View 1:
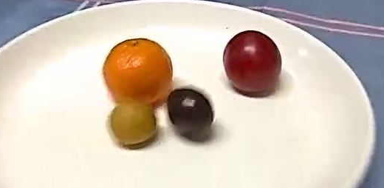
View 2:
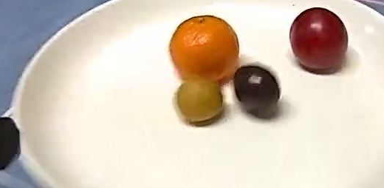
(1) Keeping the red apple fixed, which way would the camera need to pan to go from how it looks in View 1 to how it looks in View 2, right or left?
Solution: left
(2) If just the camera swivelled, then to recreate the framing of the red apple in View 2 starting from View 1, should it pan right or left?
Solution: left
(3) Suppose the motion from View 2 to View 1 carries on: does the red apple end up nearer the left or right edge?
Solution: left
